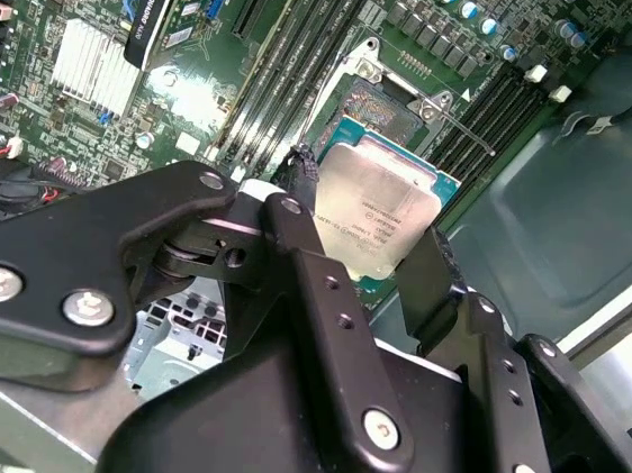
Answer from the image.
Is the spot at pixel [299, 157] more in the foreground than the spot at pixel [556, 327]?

yes

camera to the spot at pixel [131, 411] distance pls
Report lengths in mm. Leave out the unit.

63

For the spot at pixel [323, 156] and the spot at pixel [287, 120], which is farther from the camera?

spot at pixel [287, 120]

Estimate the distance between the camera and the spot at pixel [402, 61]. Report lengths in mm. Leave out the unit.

265

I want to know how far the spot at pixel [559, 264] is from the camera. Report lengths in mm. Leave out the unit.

214

